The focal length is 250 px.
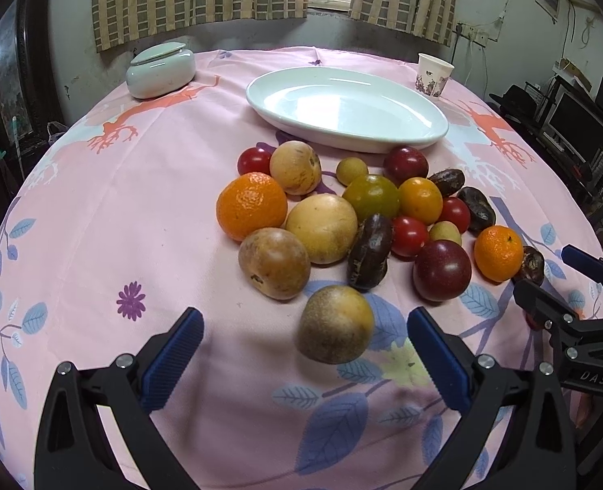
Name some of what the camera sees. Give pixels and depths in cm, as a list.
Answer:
- yellowish fruit (335,325): 11.1 cm

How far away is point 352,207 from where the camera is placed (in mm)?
164

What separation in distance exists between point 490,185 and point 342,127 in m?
0.192

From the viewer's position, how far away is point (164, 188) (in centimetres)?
19.3

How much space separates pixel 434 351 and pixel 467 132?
0.375 metres

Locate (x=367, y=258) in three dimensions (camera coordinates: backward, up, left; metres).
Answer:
(-0.130, -0.007, -0.035)

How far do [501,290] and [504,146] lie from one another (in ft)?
0.974

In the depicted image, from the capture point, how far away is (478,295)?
0.492 feet

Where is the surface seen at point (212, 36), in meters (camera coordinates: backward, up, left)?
(-0.713, 0.856, 0.375)

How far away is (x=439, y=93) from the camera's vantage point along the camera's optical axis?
1.172 feet

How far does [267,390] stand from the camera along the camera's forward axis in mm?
112

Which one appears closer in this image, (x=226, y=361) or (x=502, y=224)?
(x=226, y=361)

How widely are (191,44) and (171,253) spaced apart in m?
1.080

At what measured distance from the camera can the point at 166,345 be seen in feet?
0.254

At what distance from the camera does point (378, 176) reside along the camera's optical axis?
0.546ft

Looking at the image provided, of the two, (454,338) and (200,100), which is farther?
(200,100)

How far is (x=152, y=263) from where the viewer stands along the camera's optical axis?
0.493ft

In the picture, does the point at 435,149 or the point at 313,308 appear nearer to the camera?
the point at 313,308
